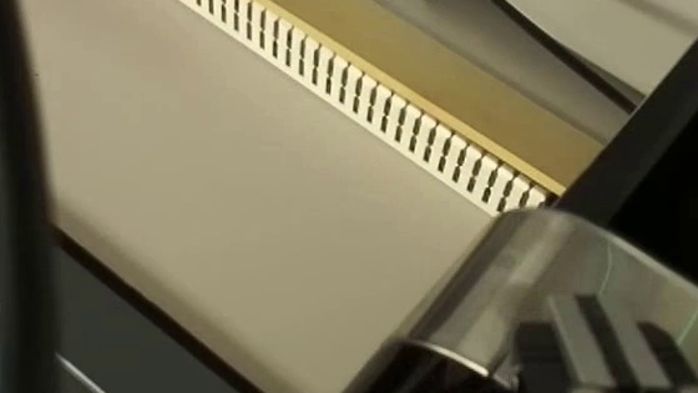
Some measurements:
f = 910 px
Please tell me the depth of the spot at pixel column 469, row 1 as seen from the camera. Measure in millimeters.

Around 781 millimeters.

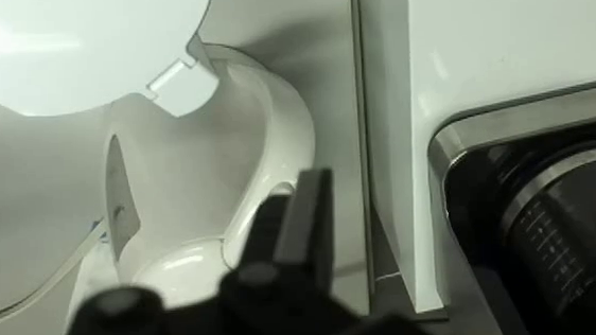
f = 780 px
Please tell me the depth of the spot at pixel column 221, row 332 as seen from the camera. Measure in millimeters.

Around 116 millimeters.

